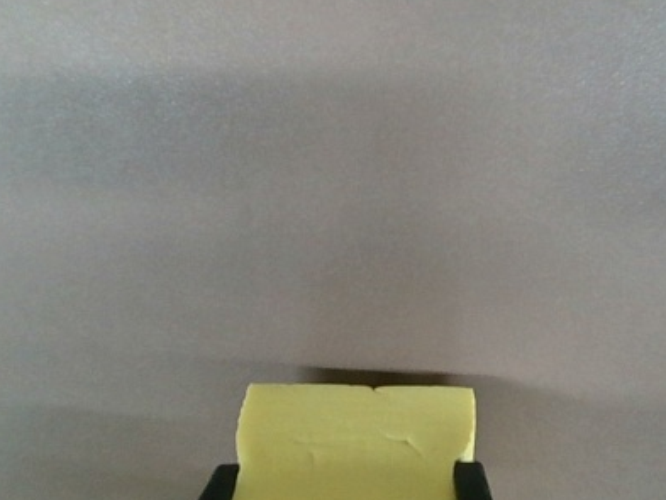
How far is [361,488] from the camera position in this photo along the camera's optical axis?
0.143 meters

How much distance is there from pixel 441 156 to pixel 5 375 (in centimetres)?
15.8

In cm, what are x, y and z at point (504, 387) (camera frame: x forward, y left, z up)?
(18.9, -5.1, -4.0)

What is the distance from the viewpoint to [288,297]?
197mm

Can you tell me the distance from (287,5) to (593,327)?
0.123 meters

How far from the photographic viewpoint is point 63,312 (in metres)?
0.214

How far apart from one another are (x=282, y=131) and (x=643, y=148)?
9.9 cm

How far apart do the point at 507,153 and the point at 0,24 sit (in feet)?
0.493

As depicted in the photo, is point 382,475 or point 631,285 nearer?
point 382,475

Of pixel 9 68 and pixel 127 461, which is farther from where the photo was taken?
pixel 127 461

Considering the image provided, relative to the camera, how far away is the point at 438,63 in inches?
6.88

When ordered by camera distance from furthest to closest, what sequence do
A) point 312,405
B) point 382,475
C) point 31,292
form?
point 31,292, point 312,405, point 382,475

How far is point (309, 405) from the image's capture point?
0.561 feet

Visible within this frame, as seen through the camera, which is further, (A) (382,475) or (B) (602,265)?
(B) (602,265)

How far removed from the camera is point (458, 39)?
0.173m

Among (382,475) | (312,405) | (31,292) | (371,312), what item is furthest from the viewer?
(31,292)

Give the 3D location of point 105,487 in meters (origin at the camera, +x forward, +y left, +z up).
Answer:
(0.225, 0.075, -0.079)

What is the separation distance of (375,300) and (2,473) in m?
0.145

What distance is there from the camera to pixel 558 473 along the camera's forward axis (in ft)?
0.627

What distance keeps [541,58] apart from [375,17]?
1.79 inches

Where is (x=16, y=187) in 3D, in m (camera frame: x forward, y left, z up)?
(0.208, 0.096, 0.019)

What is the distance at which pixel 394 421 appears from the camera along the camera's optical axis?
0.540 ft

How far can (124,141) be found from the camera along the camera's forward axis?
198 mm
